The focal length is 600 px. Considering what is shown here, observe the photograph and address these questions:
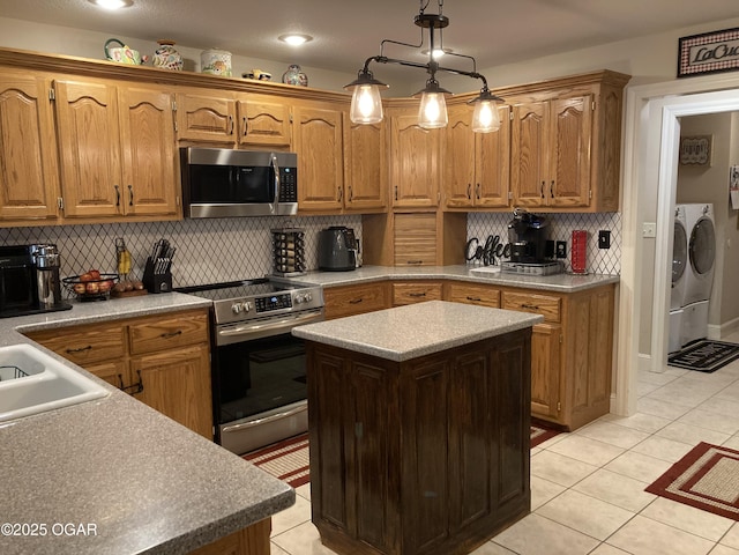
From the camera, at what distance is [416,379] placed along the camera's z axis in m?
2.26

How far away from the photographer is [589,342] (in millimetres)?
3873

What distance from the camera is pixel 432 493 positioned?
234 centimetres

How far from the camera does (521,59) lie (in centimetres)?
433

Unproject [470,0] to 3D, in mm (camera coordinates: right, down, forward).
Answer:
(501, -1373, 2986)

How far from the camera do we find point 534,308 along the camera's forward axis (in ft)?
12.6

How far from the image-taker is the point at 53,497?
1146mm

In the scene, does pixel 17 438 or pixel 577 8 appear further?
pixel 577 8

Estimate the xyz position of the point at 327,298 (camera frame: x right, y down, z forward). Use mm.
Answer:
(-281, 142, 4008)

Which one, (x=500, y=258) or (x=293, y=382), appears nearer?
(x=293, y=382)

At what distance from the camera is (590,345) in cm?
389

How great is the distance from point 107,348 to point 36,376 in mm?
1213

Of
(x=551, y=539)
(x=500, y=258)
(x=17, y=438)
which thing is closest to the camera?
(x=17, y=438)

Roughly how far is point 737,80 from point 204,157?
312 centimetres

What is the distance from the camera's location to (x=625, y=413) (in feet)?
13.4

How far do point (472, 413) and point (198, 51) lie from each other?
9.44 feet

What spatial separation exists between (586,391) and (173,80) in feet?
10.5

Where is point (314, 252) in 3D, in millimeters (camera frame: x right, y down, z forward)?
(-427, -193, 4680)

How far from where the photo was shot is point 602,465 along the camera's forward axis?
3.34 meters

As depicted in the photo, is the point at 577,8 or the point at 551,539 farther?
the point at 577,8

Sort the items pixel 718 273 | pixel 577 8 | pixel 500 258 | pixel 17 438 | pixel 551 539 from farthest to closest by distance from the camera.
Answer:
pixel 718 273 > pixel 500 258 > pixel 577 8 > pixel 551 539 > pixel 17 438

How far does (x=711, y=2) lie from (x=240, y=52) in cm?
278

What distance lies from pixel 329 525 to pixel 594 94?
293cm
